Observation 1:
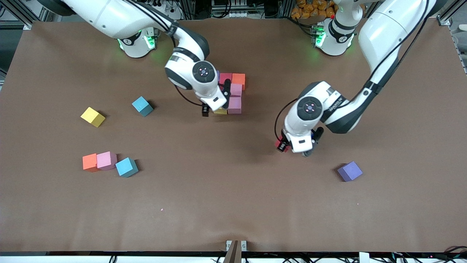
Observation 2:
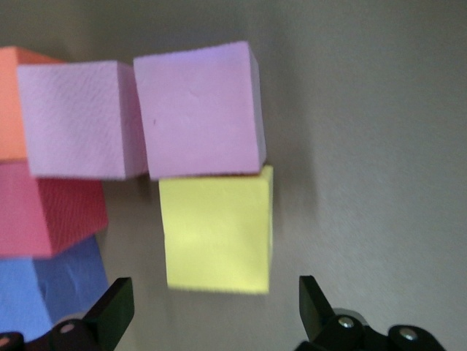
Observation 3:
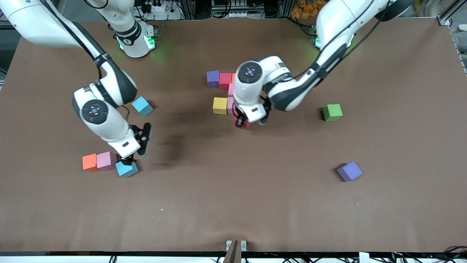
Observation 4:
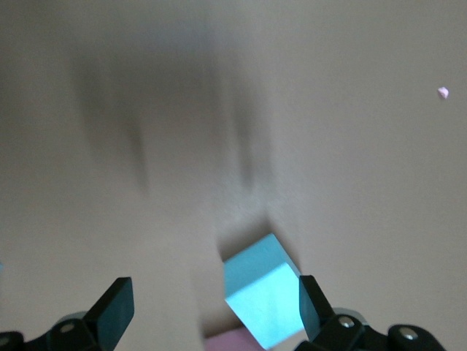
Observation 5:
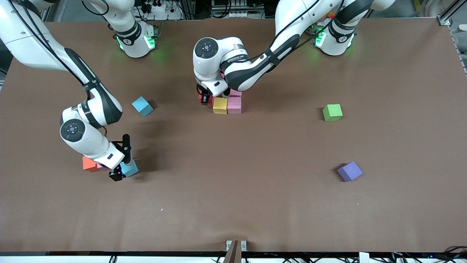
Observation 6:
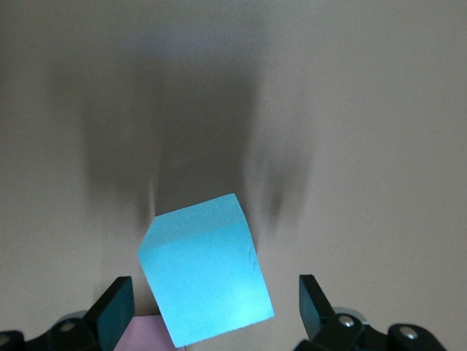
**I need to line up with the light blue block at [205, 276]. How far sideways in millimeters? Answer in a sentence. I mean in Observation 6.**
With respect to the gripper tips, the lateral displacement of the light blue block at [205, 276] is 5 millimetres left.

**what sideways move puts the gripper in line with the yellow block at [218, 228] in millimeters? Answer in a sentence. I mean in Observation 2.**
For the fingers to line up with the yellow block at [218, 228], the hand should shift 2 millimetres right.

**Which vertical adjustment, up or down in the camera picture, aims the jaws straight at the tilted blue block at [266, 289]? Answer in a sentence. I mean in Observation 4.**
For the jaws to point directly at the tilted blue block at [266, 289], the camera frame direction is down.

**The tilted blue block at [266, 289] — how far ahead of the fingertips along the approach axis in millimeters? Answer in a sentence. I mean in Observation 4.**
The along-axis distance from the fingertips to the tilted blue block at [266, 289] works out to 60 millimetres.

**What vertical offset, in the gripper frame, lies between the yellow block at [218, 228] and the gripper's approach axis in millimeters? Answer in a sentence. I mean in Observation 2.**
According to the wrist camera, the yellow block at [218, 228] sits relative to the claw's center line at 35 millimetres up.

